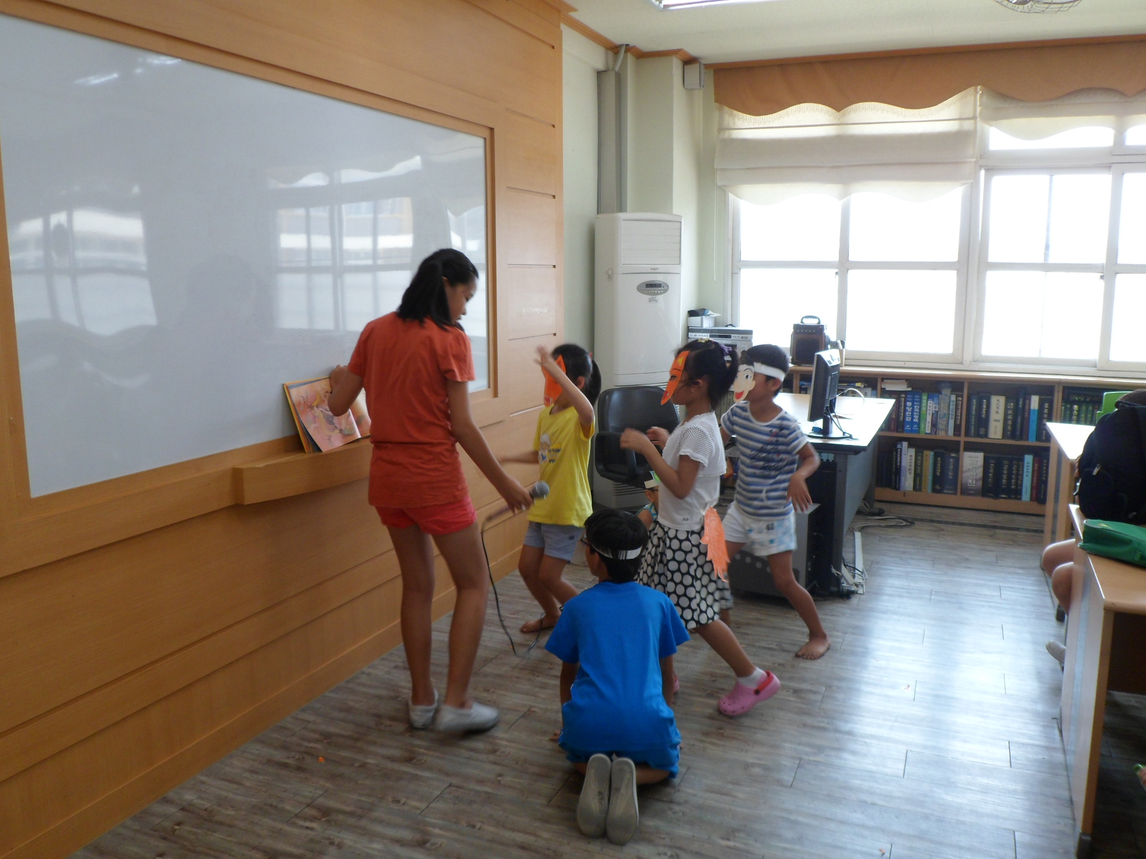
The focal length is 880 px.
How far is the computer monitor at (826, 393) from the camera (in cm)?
387.3
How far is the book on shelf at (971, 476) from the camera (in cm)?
547.7
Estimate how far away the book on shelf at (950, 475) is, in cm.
553.9
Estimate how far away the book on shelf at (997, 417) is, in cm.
544.9
